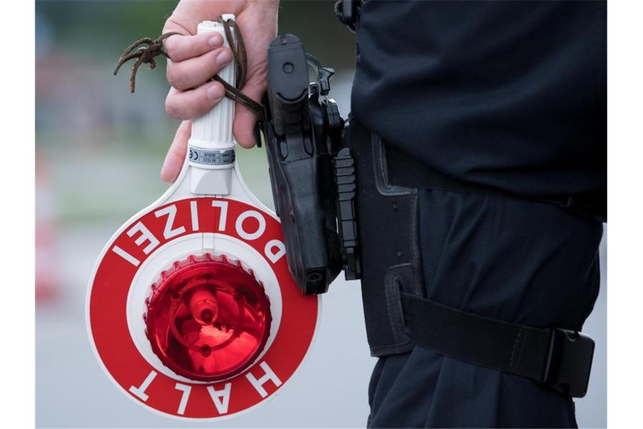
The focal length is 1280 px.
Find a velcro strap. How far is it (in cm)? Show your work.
Position in the image: (502, 345)
Edges: (404, 316), (589, 370)
Apparent size = sqrt((589 - 404)^2 + (370 - 316)^2) = 193 px
True size: about 12.5 cm
Distance from the camera = focal length * true size / apparent size = 1280 * 12.5 / 193 = 82.9 cm
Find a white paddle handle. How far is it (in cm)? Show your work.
Position in the image: (214, 135)
Edges: (210, 194), (225, 14)
Apparent size = sqrt((225 - 210)^2 + (194 - 14)^2) = 181 px
True size: about 12.7 cm
Distance from the camera = focal length * true size / apparent size = 1280 * 12.7 / 181 = 89.8 cm
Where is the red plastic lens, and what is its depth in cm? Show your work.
Position in the image: (207, 318)
Edges: (190, 378), (225, 257)
Apparent size = sqrt((225 - 190)^2 + (378 - 257)^2) = 126 px
True size: about 8.5 cm
Distance from the camera = focal length * true size / apparent size = 1280 * 8.5 / 126 = 86.3 cm
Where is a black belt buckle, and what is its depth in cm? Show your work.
Position in the image: (569, 362)
Edges: (568, 394), (570, 331)
Apparent size = sqrt((570 - 568)^2 + (394 - 331)^2) = 63 px
True size: about 4.2 cm
Distance from the camera = focal length * true size / apparent size = 1280 * 4.2 / 63 = 85.3 cm
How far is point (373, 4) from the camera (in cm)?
85.8
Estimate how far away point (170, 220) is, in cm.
89.7
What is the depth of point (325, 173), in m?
0.888
